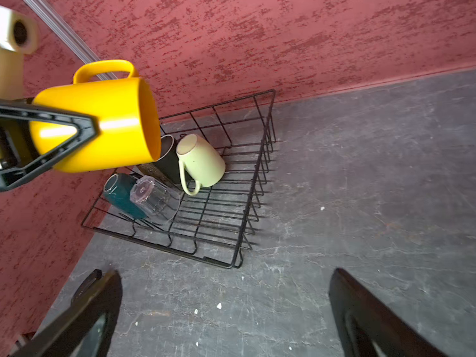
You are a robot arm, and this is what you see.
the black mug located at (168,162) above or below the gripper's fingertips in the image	above
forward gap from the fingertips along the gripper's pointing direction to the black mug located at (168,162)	39 cm
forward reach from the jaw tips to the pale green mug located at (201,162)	36 cm
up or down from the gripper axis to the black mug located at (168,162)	down
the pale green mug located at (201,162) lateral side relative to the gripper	left
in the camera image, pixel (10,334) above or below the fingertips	below
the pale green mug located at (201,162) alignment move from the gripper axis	5 cm left, then 13 cm down
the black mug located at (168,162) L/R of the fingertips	left
